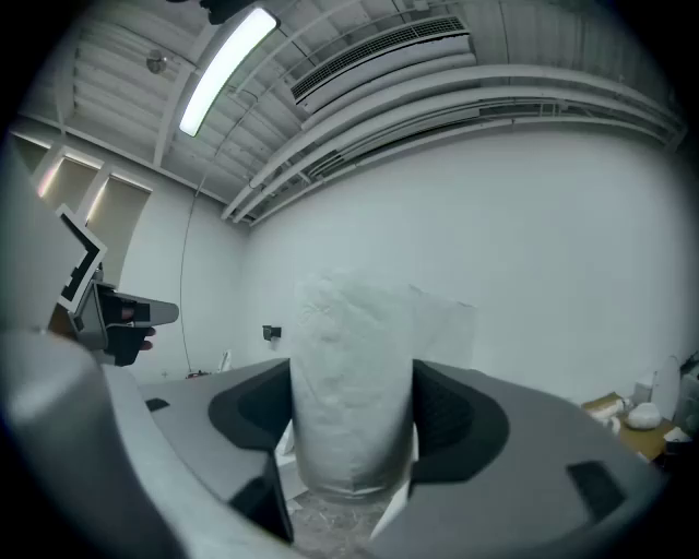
What's the as-the-crow-flies distance from the surface at x=224, y=242 to the surface at x=376, y=425?
Options: 1.4 m | 0.7 m | 2.7 m | 0.3 m
2.7 m
What's the as-the-crow-flies distance from the surface at x=390, y=132 to the new paper roll @ x=355, y=381?
Options: 1.7 m | 1.0 m
1.7 m
I'd like the distance from the camera to the surface at x=243, y=161.
Options: 1.5 m | 2.9 m
1.5 m
